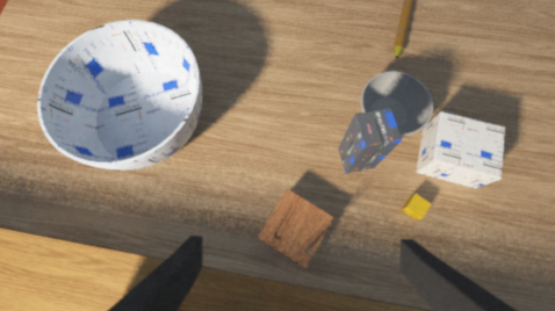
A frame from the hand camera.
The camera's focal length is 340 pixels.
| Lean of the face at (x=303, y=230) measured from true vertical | 90 deg |
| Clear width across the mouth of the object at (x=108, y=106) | 8.2 inches |
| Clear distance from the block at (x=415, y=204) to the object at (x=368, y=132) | 2.4 inches |
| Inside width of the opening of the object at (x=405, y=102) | 3.8 inches |
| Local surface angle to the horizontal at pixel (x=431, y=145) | 89 deg |
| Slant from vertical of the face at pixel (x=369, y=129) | 90 deg |
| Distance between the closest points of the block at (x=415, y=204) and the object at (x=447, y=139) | 1.5 inches |
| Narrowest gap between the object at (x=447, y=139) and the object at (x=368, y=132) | 2.4 inches |
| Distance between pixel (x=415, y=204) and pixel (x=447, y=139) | 3.8 inches |
